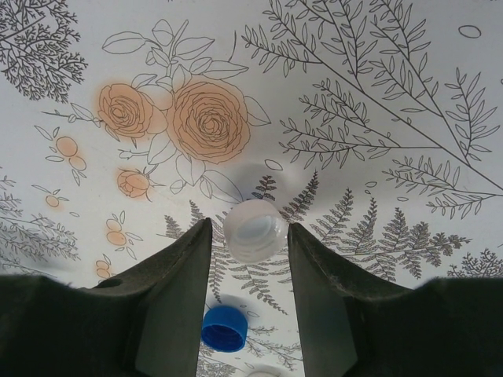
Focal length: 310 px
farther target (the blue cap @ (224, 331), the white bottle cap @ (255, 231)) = The blue cap.
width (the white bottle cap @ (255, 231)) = 0.030 m.
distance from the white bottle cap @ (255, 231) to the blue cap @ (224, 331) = 0.098 m.
